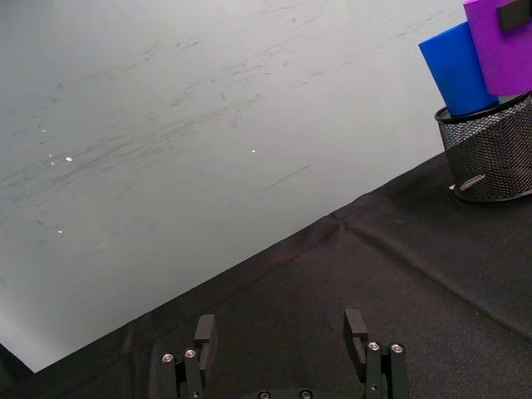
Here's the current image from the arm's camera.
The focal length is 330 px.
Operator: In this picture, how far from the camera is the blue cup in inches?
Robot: about 11.7 in
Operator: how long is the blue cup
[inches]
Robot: about 3.2 in
